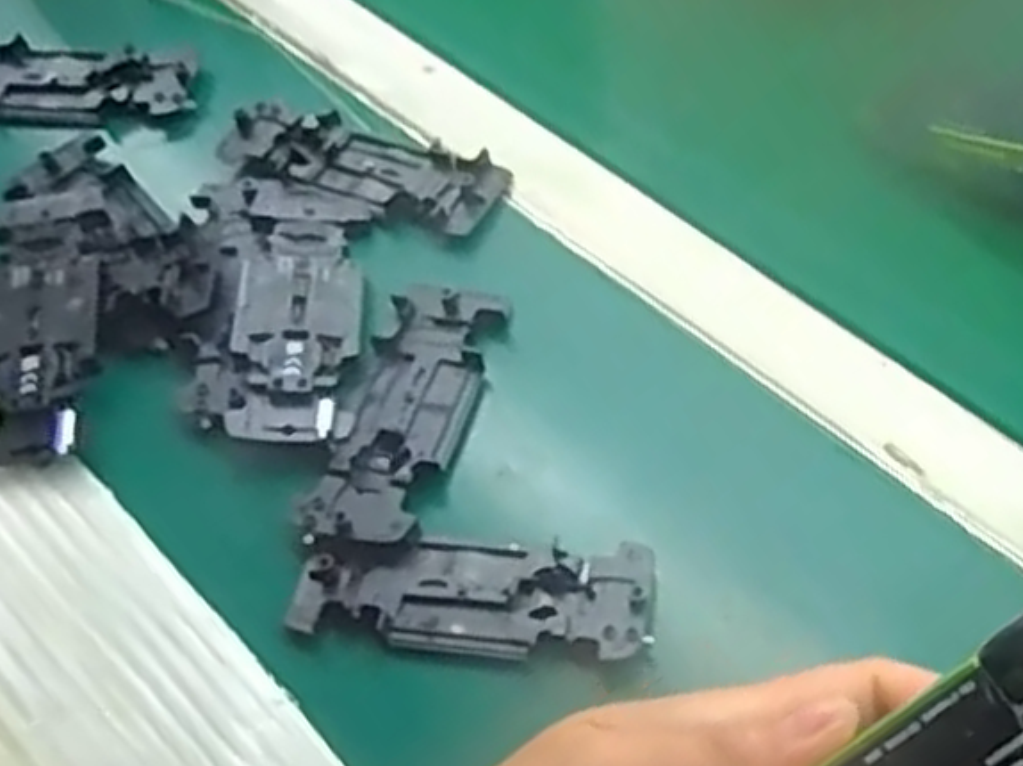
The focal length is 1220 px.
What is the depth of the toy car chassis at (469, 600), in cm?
42.9
